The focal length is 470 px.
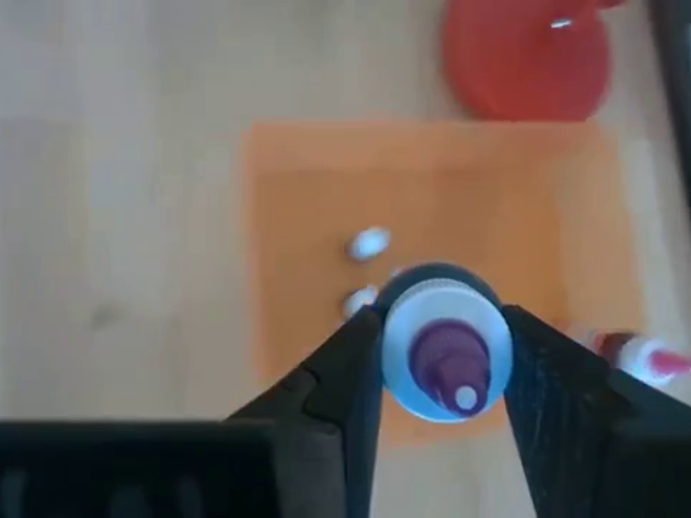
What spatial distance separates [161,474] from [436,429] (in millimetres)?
317

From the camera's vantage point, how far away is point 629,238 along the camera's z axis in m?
0.38

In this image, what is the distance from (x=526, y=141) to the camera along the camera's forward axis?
327 mm

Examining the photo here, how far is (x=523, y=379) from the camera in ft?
0.27

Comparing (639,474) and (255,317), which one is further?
(255,317)

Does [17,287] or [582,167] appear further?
[582,167]

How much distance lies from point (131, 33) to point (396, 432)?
31.7 cm

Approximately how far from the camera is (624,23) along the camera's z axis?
1.346 ft

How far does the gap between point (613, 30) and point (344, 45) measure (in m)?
0.26

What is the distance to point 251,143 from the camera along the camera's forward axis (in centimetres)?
32.5

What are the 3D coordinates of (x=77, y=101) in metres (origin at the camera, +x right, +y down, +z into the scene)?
(-0.165, -0.098, 0.305)

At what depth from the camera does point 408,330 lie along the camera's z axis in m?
0.09

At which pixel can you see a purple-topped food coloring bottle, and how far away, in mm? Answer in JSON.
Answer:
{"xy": [444, 357], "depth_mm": 84}

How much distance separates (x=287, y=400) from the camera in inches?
2.63

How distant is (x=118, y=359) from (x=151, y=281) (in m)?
0.05

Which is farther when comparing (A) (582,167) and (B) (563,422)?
(A) (582,167)

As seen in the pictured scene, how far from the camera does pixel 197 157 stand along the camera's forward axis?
1.038 ft

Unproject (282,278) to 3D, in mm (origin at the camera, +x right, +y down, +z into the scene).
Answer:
(-41, 13, 317)
